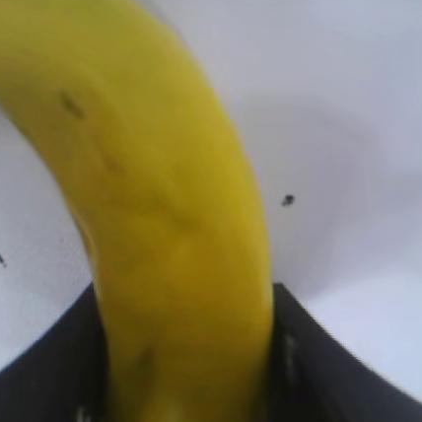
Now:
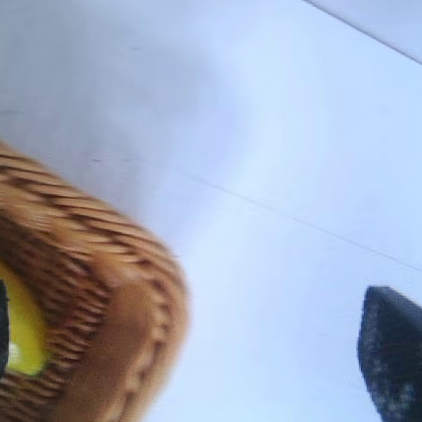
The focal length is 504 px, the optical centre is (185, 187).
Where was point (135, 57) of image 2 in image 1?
out of view
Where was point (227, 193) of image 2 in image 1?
out of view
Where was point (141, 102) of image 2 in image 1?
out of view
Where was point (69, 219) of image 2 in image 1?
out of view
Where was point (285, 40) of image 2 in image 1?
out of view
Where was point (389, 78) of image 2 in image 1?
out of view
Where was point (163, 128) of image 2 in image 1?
out of view
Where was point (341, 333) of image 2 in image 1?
out of view
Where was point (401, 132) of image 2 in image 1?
out of view
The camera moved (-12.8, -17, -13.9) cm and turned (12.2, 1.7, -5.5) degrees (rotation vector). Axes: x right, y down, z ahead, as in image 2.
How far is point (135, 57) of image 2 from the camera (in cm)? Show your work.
Match in image 1: out of view, so can't triangulate
Estimated depth ~ 29.0 cm
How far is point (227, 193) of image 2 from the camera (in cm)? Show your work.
Match in image 1: out of view, so can't triangulate
Estimated depth ~ 30.1 cm
